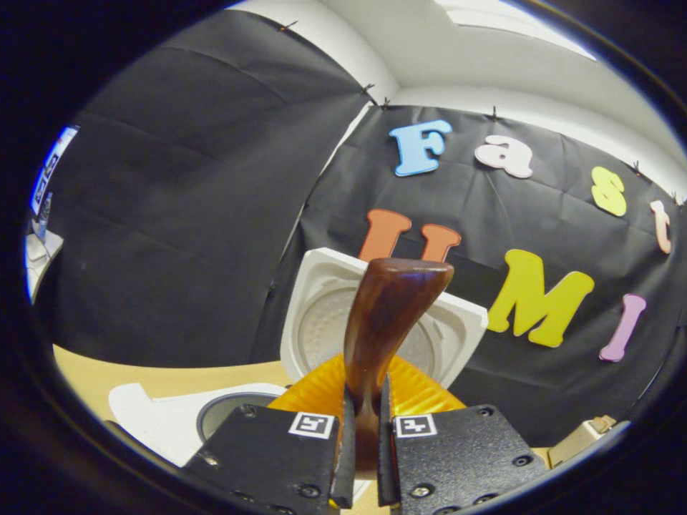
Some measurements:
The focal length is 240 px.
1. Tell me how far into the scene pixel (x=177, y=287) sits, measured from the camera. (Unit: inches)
Approximately 30.3 in
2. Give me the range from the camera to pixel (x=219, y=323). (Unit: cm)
Approximately 78.6 cm
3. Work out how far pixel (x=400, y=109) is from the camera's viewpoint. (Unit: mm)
Approximately 948 mm
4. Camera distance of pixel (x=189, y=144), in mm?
Approximately 631 mm
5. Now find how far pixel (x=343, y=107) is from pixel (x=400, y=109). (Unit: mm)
Approximately 299 mm
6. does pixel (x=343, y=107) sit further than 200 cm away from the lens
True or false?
False
